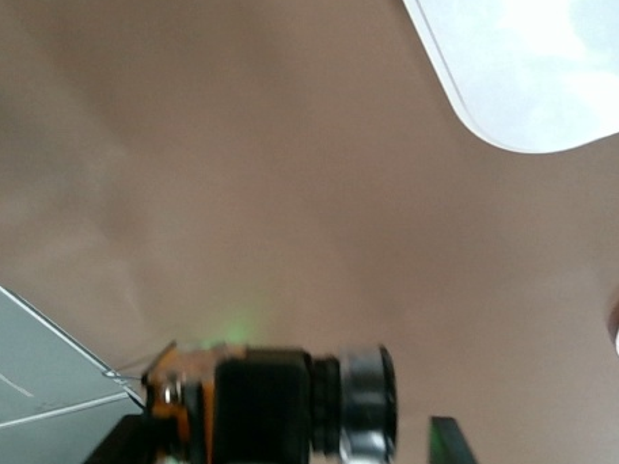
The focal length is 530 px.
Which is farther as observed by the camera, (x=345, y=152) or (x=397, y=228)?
(x=397, y=228)

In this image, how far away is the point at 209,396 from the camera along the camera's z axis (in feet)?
0.450

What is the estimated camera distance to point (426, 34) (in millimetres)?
285

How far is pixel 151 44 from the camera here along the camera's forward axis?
46.2cm

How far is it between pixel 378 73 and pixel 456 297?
0.293 m

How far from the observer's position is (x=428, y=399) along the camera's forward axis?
764mm

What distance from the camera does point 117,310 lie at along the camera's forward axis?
0.711m

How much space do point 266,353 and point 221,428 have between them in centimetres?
2.3

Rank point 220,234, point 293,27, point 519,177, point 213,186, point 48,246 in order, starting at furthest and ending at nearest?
point 48,246, point 220,234, point 213,186, point 519,177, point 293,27

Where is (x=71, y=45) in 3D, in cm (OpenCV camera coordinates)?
(-21.0, -16.5, 47.3)

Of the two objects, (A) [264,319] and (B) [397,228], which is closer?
(B) [397,228]

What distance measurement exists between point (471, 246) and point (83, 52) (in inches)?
16.67

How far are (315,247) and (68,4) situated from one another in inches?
12.90

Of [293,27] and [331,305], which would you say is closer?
[293,27]

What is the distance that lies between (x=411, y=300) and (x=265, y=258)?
183 millimetres

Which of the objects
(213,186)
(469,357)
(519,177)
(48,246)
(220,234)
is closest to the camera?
(519,177)

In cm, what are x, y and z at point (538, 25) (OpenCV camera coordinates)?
(11.8, -10.7, 27.1)

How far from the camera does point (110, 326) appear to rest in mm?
736

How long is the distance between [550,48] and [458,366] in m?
0.517

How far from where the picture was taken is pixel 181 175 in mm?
549

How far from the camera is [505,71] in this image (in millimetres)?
289

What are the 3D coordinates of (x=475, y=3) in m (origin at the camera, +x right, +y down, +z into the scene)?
(0.085, -0.116, 0.269)

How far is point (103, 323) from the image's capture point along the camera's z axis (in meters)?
0.733
